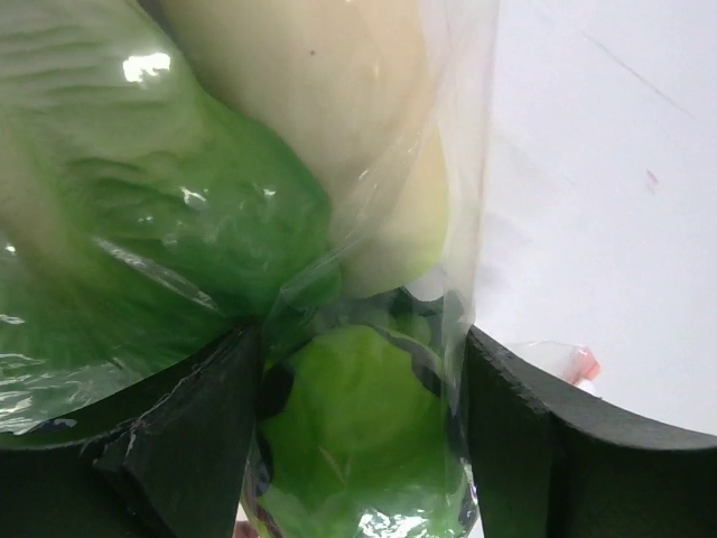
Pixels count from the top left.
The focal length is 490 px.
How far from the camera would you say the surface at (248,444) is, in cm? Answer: About 13.3 cm
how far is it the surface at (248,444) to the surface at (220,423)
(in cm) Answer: About 2.9 cm
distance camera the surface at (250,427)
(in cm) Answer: About 13.4 cm
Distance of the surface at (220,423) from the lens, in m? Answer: About 0.108 m
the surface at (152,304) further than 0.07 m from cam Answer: Yes
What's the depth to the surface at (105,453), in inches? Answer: About 2.4 in
